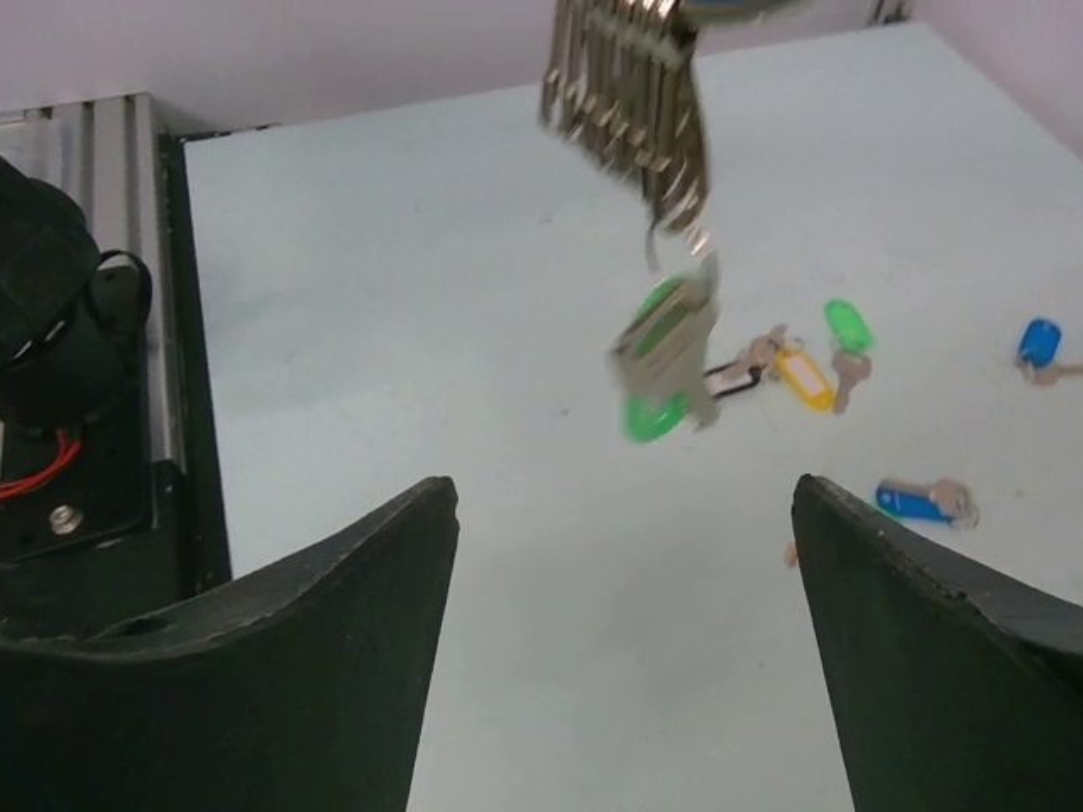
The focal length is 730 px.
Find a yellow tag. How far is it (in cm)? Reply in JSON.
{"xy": [808, 381], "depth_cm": 46.3}
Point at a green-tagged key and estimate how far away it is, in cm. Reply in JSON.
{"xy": [843, 317], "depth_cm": 49.7}
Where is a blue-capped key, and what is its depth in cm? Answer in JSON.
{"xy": [1036, 351], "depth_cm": 48.7}
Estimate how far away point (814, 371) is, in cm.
46.9
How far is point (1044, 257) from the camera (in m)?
0.549
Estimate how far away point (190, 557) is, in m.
0.377
